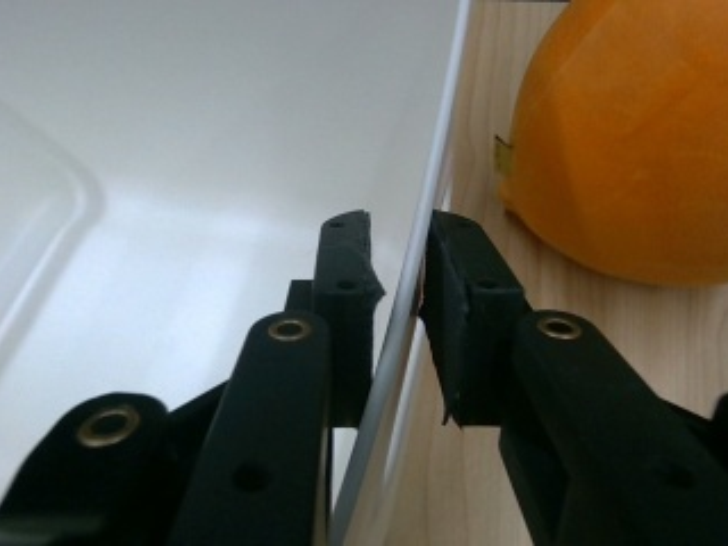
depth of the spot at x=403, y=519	0.193 m.
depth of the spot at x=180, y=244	0.226 m.
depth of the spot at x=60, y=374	0.204 m.
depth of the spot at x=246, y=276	0.219 m.
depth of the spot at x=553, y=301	0.229 m.
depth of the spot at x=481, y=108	0.290 m.
